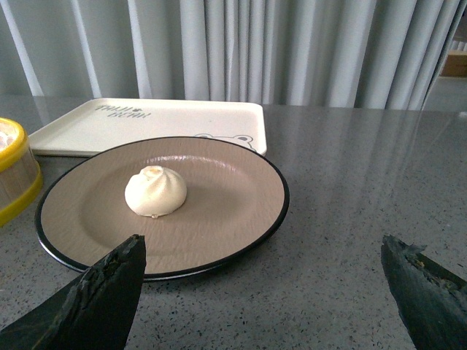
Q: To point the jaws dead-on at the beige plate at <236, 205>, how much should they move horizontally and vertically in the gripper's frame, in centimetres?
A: The alignment correction needed for the beige plate at <236, 205> in the gripper's frame is 0.6cm left and 9.9cm down.
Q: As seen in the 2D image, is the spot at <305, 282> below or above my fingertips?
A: The spot at <305, 282> appears below the fingertips in the 2D image.
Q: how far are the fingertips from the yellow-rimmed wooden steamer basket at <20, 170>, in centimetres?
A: The yellow-rimmed wooden steamer basket at <20, 170> is 32.6cm away.
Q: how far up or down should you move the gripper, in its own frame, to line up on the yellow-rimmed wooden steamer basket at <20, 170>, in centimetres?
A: In gripper coordinates, the vertical correction needed to align with the yellow-rimmed wooden steamer basket at <20, 170> is 8.1cm down.
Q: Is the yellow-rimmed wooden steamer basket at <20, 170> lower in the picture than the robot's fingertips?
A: No.
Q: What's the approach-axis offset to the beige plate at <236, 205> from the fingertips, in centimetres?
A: Close to 16.2cm.
